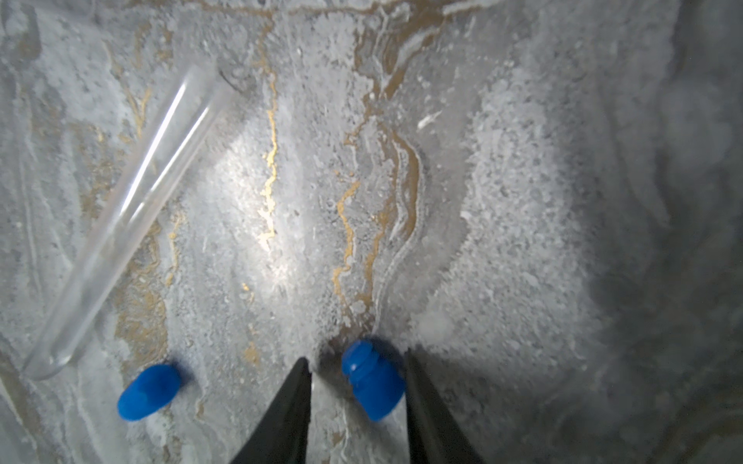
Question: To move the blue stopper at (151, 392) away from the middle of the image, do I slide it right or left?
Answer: left

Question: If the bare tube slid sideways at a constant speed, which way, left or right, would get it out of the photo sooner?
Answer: left

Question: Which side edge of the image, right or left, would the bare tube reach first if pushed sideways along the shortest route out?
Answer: left

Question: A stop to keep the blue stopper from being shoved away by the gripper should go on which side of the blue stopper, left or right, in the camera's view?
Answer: left

